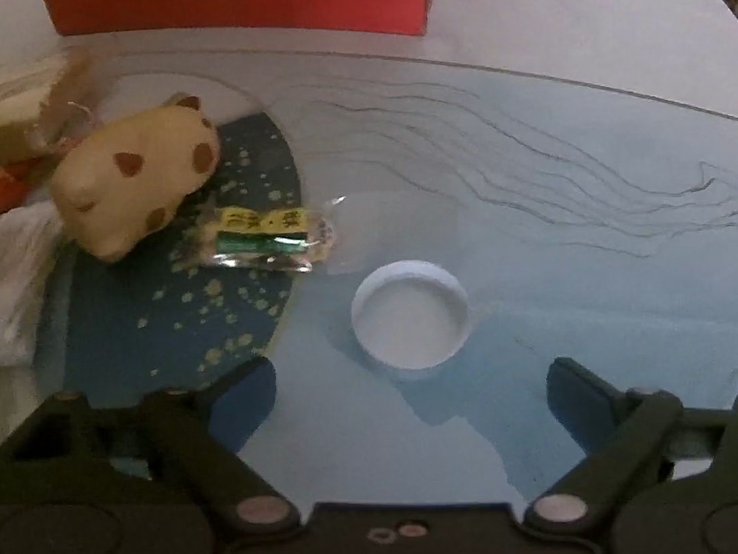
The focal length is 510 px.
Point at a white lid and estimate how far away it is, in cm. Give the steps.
Location: (410, 319)
Edges: (358, 344), (463, 287)
Span in the image = √((463 − 358)² + (344 − 287)²) = 119 px
Actual span ≈ 4.1 cm
Distance = focal length × actual span / span in the image = 510 × 4.1 / 119 = 17.6 cm
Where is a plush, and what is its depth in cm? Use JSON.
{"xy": [133, 176], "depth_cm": 16.2}
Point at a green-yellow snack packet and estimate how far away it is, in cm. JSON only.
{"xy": [268, 238], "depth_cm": 17.8}
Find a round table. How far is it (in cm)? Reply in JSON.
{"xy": [627, 189], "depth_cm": 22.3}
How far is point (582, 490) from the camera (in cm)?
6.1
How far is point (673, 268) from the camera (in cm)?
19.9
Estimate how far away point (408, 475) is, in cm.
14.9
